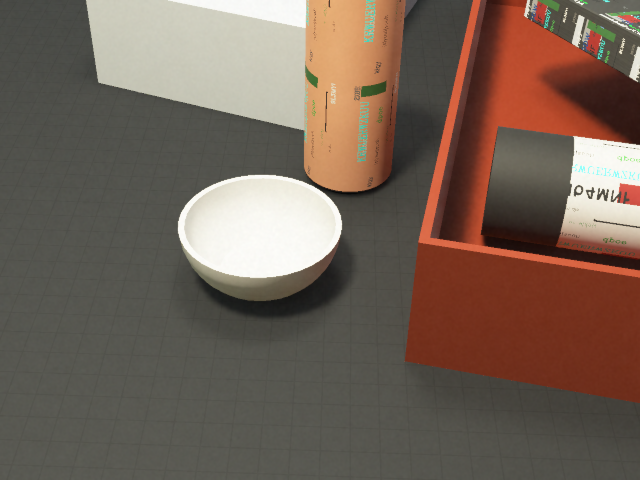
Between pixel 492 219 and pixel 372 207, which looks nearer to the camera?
pixel 492 219

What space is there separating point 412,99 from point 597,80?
0.13m

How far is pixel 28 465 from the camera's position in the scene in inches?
15.93

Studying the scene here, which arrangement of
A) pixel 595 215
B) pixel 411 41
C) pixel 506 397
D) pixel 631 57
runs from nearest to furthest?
1. pixel 506 397
2. pixel 595 215
3. pixel 631 57
4. pixel 411 41

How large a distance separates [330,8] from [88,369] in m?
0.22

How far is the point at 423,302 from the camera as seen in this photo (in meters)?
0.43

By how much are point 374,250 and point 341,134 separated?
68mm

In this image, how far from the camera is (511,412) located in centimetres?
43.3

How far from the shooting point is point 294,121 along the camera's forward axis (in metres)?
0.61

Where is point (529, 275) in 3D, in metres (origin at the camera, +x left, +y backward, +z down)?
(-0.090, -0.405, 0.015)

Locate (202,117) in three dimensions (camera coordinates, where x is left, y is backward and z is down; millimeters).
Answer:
(77, -619, -80)

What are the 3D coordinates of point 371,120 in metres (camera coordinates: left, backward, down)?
(-0.029, -0.522, -0.066)

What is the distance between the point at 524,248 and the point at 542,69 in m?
0.20

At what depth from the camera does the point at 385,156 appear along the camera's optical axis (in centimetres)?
54.8

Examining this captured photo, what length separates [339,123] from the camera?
1.713 feet

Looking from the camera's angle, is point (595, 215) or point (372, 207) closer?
point (595, 215)

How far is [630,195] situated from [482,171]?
0.381 feet

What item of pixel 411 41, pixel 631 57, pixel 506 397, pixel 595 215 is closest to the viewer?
pixel 506 397

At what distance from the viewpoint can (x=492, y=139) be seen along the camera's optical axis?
600 mm

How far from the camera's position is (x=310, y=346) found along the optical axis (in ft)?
1.51

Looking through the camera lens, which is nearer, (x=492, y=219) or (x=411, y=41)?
(x=492, y=219)

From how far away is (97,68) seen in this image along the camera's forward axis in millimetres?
641

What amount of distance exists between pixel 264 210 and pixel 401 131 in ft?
0.45
